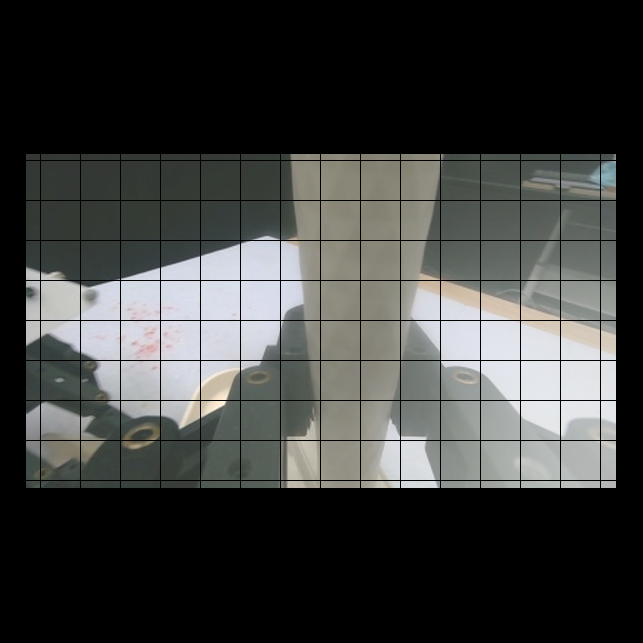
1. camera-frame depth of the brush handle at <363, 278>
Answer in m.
0.054
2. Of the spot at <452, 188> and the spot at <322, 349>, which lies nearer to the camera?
spot at <322, 349>
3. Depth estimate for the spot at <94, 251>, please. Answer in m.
0.892
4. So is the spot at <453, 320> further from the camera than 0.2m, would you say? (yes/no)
Yes
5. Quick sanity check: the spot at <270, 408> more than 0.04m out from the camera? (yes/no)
Yes
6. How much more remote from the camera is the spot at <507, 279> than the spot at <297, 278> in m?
1.083
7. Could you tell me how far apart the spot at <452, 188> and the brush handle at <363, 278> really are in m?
1.131
